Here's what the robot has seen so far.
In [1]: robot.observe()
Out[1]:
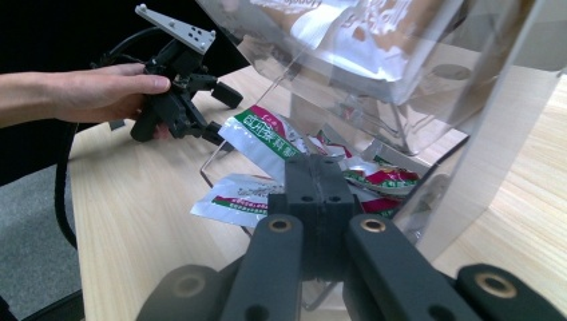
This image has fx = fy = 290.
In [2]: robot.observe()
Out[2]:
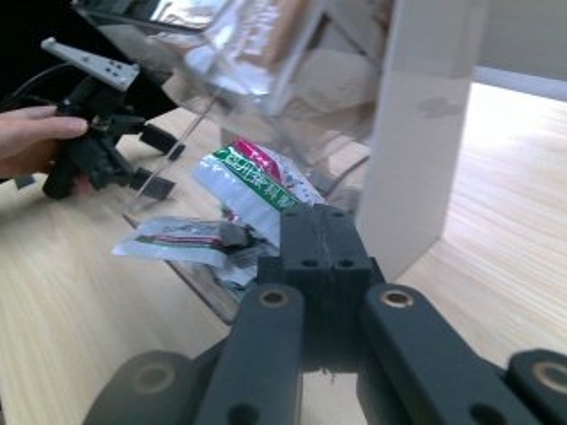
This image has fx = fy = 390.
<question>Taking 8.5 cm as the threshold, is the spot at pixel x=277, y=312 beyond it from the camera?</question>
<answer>Nope</answer>
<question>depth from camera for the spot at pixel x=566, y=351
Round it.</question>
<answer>Roughly 23 cm.</answer>
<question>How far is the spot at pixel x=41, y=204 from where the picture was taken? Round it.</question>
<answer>It's about 42 cm away.</answer>
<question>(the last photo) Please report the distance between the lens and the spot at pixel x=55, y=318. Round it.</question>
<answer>Roughly 30 cm.</answer>
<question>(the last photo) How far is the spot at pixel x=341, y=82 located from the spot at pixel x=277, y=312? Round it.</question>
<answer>Estimated: 12 cm.</answer>
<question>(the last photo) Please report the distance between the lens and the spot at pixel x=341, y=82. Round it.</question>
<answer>The spot at pixel x=341, y=82 sits about 16 cm away.</answer>
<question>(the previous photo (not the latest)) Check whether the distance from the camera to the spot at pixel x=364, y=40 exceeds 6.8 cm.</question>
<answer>Yep</answer>
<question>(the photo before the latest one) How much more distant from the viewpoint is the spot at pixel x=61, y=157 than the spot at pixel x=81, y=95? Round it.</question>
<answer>That's about 7 cm.</answer>
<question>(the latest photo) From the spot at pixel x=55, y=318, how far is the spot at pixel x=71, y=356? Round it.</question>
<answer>Estimated: 4 cm.</answer>
